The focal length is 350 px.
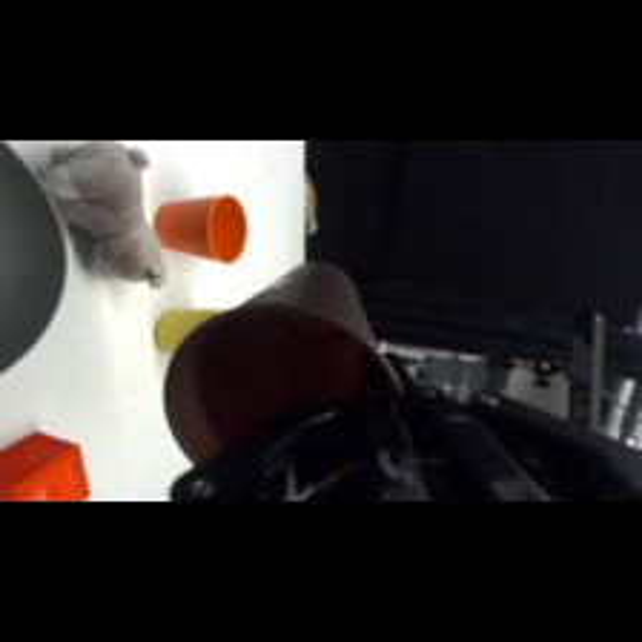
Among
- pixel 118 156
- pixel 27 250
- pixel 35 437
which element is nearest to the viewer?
pixel 27 250

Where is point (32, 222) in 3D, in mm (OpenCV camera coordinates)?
(-207, -74, 248)

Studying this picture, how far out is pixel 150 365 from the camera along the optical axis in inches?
16.88

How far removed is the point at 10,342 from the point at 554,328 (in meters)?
1.096

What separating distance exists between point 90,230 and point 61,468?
20.4 cm

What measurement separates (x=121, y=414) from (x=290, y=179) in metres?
0.530

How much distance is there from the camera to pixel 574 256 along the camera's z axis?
914mm

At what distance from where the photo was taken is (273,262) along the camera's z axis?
2.218ft

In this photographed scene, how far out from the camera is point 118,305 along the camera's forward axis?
1.240 ft

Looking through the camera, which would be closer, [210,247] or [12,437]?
[12,437]

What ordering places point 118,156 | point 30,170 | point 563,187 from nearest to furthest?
point 30,170 < point 118,156 < point 563,187

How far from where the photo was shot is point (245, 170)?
559 millimetres

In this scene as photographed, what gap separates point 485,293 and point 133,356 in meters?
0.902

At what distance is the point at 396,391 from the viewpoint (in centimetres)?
11.7

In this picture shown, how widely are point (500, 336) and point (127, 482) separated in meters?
0.921

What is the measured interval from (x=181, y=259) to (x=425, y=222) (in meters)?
0.715

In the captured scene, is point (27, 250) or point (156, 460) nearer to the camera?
point (27, 250)

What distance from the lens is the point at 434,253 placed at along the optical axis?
97.6 centimetres

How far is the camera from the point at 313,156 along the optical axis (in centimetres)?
96.8

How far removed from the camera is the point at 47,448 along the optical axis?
0.973ft

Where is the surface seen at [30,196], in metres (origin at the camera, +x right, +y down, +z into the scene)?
(-0.201, -0.089, 0.239)

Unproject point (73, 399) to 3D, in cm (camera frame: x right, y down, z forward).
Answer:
(-24.7, 7.4, 34.3)

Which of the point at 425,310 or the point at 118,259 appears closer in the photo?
the point at 118,259
